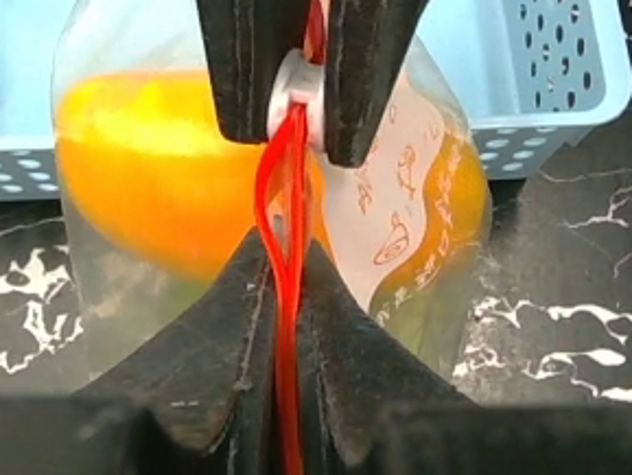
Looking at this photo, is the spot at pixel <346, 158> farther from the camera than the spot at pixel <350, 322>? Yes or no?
yes
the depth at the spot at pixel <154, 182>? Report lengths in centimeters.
22.6 centimeters
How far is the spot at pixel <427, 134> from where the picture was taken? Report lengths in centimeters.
19.2 centimeters
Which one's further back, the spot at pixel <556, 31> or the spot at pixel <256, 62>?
the spot at pixel <556, 31>
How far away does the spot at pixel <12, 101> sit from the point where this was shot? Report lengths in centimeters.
37.6 centimeters
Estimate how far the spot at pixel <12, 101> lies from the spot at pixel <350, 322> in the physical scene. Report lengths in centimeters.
31.4 centimeters
